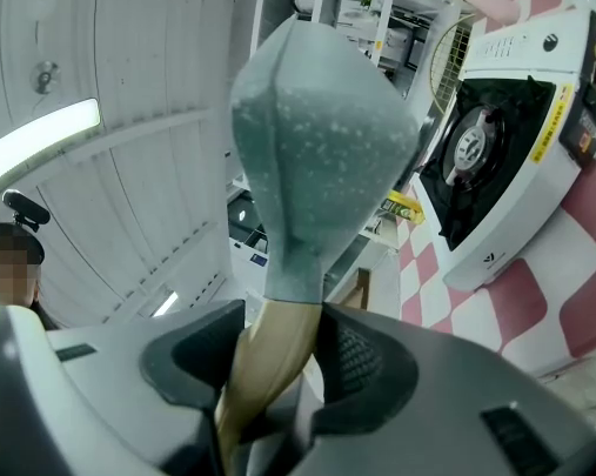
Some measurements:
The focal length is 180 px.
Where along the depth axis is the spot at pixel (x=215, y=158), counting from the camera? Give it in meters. ~2.267 m
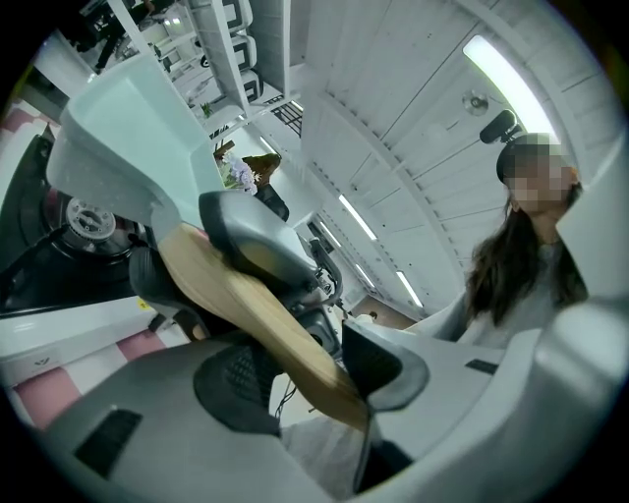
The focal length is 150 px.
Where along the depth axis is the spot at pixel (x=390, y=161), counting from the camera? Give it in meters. ~1.759 m
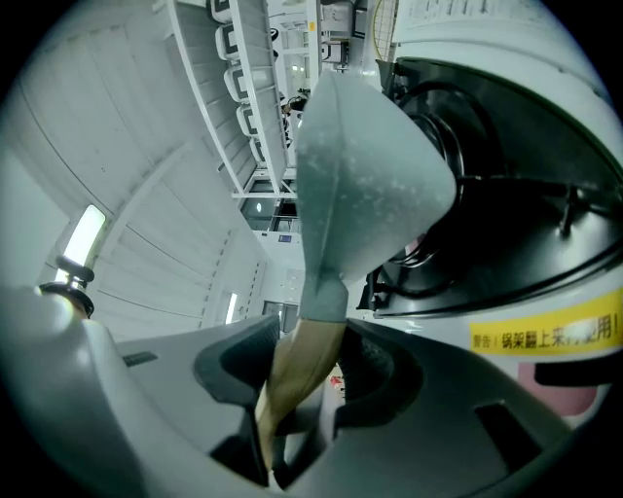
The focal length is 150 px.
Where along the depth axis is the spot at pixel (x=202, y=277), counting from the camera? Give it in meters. ~2.218 m
